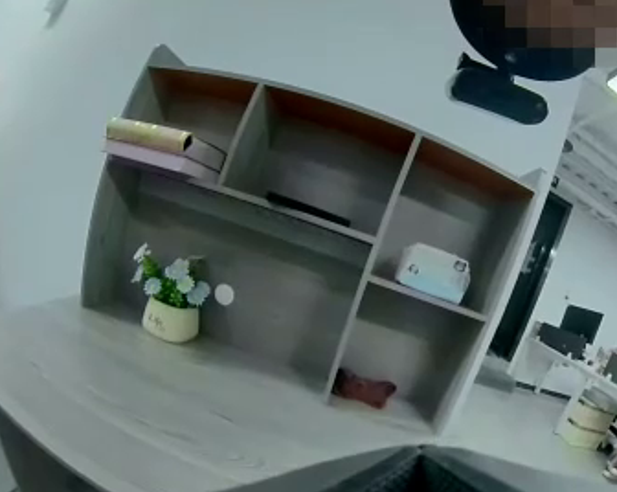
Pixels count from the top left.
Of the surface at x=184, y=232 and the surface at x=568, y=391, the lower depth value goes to the surface at x=184, y=232.
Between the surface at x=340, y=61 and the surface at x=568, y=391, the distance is 458 centimetres.
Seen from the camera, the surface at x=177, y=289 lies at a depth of 56 centimetres.
